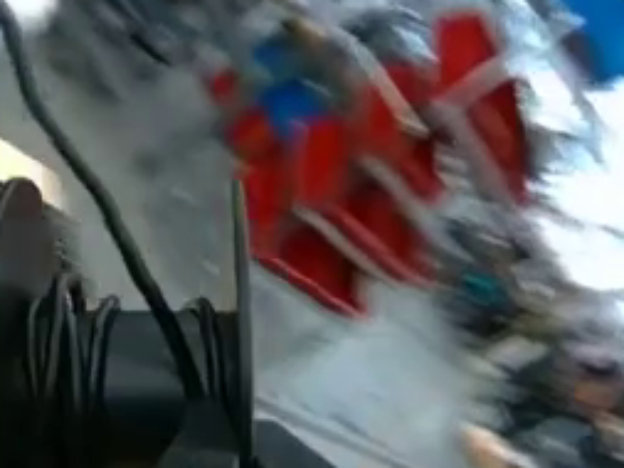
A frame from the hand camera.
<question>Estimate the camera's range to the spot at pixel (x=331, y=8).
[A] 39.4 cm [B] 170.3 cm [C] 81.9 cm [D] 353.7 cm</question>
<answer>[D]</answer>
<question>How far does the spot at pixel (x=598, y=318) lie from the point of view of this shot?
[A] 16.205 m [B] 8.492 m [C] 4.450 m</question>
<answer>[C]</answer>
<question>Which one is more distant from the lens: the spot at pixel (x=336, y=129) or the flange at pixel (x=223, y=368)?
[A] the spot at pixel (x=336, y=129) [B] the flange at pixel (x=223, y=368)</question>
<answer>[A]</answer>
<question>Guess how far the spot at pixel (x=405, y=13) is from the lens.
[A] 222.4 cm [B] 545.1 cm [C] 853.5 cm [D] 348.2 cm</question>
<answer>[D]</answer>
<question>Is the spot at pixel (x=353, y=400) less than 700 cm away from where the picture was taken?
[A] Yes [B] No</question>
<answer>[A]</answer>
